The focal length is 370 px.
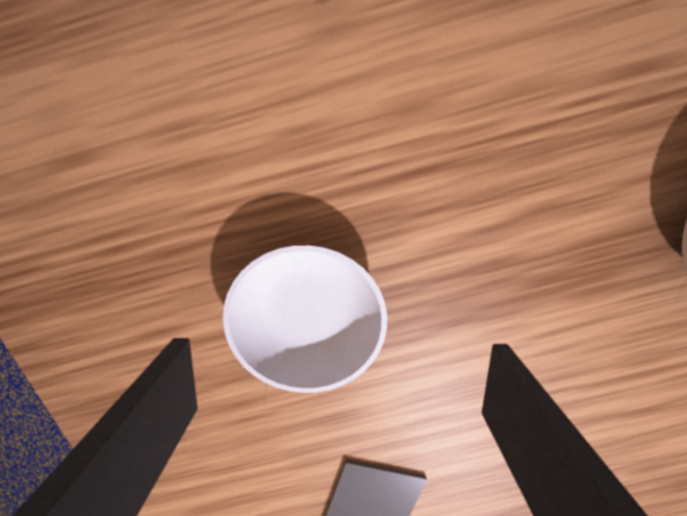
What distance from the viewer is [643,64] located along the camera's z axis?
0.622 ft

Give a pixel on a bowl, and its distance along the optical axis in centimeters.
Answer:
(305, 319), 22.7 centimeters

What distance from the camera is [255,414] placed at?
25.3cm

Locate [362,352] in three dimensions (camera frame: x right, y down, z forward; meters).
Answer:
(0.012, 0.058, 0.221)

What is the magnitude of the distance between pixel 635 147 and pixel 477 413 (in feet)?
0.630

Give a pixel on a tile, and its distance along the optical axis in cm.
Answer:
(374, 498), 27.2 cm

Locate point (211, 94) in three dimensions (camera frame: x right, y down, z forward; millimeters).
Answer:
(-68, -84, 193)

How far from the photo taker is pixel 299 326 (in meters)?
0.229

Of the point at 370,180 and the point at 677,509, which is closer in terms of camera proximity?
the point at 370,180

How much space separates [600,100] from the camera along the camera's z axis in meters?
0.195

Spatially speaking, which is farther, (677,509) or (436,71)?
(677,509)

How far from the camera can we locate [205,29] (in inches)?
7.24

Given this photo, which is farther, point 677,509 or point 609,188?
point 677,509

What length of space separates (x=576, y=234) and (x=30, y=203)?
0.313 meters

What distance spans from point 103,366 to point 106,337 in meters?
0.022

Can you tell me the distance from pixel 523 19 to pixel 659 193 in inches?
5.01

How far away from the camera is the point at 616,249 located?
0.220 m

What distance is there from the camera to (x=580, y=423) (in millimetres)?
259

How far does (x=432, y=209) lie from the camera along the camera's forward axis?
0.211 m
